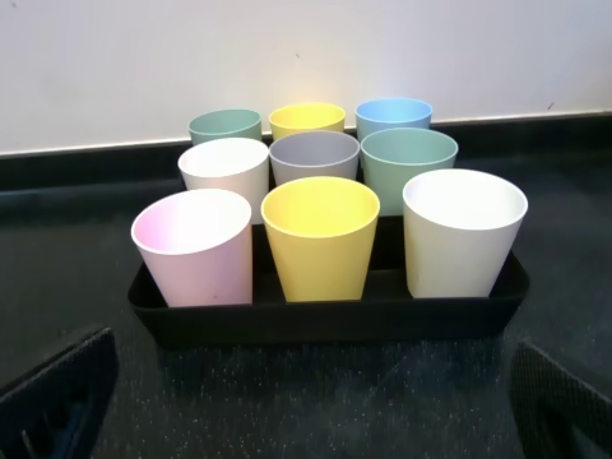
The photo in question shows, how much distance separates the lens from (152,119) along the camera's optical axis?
471 mm

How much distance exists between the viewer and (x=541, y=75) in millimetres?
451

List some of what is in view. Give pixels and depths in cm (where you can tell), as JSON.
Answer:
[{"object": "pink cup", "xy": [194, 249]}, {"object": "black tray", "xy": [325, 323], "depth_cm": 26.6}, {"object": "yellow cup", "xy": [320, 236]}]

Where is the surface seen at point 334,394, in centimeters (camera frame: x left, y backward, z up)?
(-1.7, -25.0, -10.0)

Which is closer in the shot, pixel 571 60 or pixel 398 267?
pixel 398 267

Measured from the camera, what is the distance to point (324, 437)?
0.23 m

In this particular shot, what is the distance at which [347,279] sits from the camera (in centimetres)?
26.2

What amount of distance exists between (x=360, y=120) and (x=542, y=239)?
0.636ft

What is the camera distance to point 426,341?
0.922ft

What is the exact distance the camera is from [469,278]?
252 mm

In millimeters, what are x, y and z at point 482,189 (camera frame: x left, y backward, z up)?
(-113, -268, 26)

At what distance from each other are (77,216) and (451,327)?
15.71 inches

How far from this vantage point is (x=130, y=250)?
0.39 m

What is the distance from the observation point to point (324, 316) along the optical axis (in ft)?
0.86

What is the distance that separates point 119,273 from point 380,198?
236mm

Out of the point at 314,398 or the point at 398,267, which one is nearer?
the point at 314,398

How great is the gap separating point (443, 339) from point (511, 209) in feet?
0.32

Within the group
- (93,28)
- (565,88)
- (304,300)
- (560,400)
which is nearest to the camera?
(560,400)
